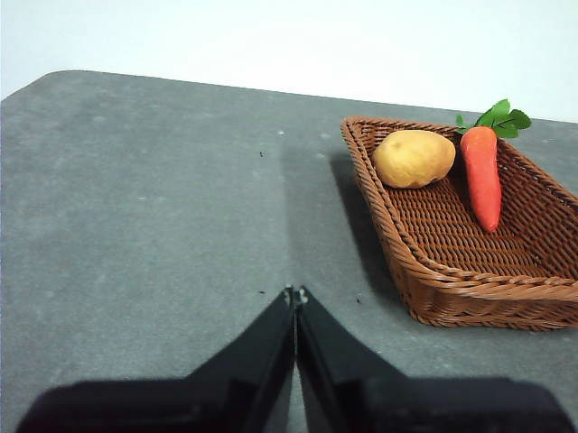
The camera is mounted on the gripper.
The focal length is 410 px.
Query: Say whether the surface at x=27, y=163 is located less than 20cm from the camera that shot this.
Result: No
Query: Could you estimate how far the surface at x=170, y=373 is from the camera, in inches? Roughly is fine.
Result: 9in or so.
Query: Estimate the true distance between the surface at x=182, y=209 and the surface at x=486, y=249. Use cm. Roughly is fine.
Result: 28cm or so.
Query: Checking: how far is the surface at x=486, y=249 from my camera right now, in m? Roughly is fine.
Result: Roughly 0.38m.
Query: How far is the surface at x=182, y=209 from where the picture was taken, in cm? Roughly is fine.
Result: About 38cm.
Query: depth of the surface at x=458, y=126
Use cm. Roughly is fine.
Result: That's 49cm.
